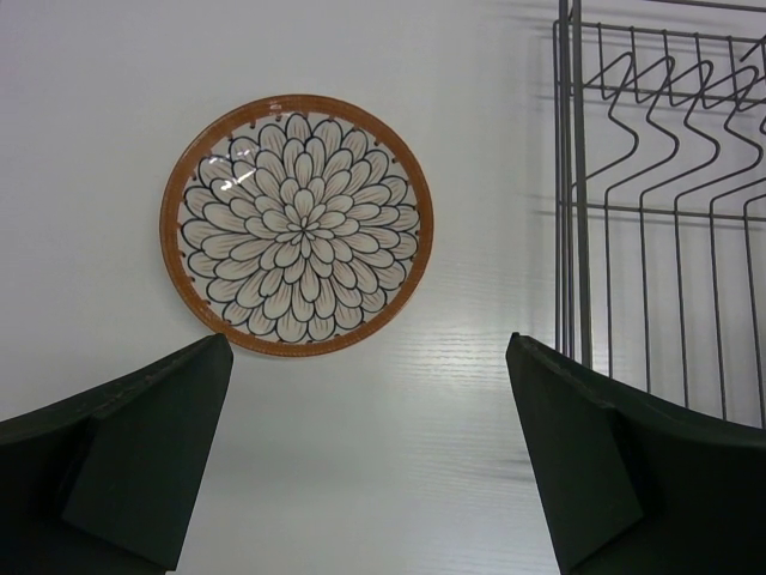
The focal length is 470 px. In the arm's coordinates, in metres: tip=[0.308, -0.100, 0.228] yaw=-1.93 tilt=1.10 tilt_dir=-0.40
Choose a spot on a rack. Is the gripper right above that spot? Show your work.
Rack: pixel (661, 110)
Spot straight below the gripper: (354, 377)
Offset right in the image: about 0.274 m
Offset up in the image: about 0.232 m
Image right, in the arm's axes = (cos(yaw), sin(yaw)) = (cos(-1.93), sin(-1.93)) = (-0.352, -0.936)
Image up, in the arm's axes = (-sin(yaw), cos(yaw)) = (0.936, -0.352)
Move = offset right * image right + offset up * image up = 0.274 * (-0.352, -0.936) + 0.232 * (0.936, -0.352) = (0.121, -0.338) m
Goal = tip + move = (0.308, -0.100) + (0.121, -0.338) = (0.429, -0.438) m
Length of the move = sqrt(0.121^2 + (-0.338)^2) = 0.359 m
Lined up (within 0.02 m)? 0.359 >= 0.02, so no
